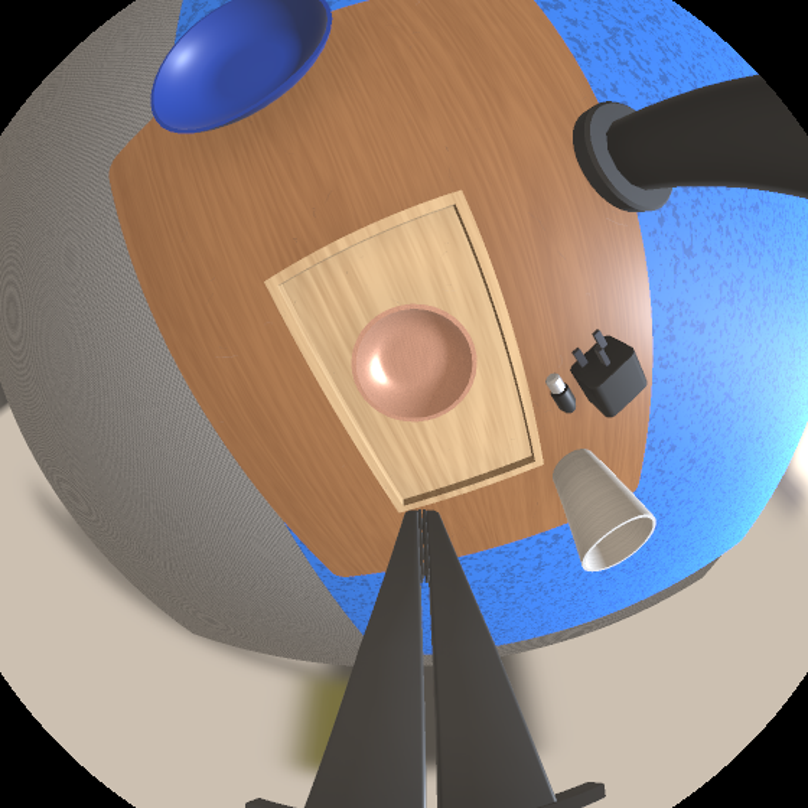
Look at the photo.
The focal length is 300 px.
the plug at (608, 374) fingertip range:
158 millimeters
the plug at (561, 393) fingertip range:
154 millimeters
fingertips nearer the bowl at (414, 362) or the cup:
The bowl
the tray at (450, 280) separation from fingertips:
143 millimeters
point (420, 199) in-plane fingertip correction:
Right 3 millimeters and up 130 millimeters
